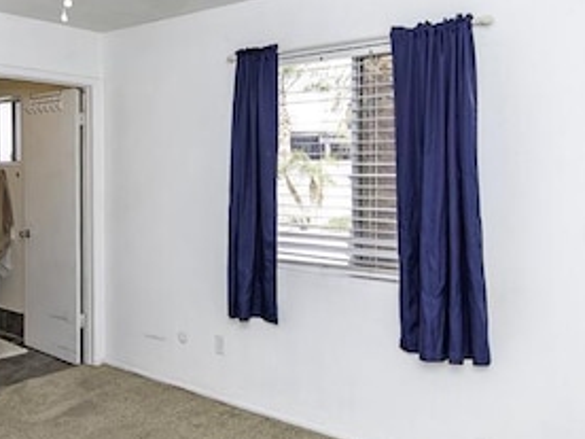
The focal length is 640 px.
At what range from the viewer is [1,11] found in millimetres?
3753

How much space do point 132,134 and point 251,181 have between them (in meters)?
1.19

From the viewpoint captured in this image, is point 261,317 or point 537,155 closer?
point 537,155

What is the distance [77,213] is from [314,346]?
2.08 meters

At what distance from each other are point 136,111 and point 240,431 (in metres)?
2.20

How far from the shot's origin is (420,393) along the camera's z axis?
3.25m

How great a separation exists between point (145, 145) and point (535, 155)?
8.23 ft

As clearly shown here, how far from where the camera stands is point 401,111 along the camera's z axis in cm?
305

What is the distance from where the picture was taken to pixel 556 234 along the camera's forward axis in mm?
2851

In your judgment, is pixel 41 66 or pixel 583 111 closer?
pixel 583 111

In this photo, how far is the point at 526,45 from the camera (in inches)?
112

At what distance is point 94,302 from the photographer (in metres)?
4.57

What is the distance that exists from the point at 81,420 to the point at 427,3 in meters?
2.92

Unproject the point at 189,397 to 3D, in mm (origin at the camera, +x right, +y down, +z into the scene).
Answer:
(-661, 1107, 4028)

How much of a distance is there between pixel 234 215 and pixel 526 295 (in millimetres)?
1595

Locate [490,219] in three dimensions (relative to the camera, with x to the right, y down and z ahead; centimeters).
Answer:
(88, -1, 298)

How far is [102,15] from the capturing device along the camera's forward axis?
12.8ft

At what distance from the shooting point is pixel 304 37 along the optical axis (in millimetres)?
3509

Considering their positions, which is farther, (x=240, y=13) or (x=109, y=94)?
(x=109, y=94)

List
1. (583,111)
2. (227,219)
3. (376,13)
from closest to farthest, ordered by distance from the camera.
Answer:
1. (583,111)
2. (376,13)
3. (227,219)

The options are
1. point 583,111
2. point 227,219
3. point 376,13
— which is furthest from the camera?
point 227,219

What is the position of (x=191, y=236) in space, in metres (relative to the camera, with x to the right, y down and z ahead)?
(-0.66, 0.10, 4.09)

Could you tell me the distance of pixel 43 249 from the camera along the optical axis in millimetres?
4845
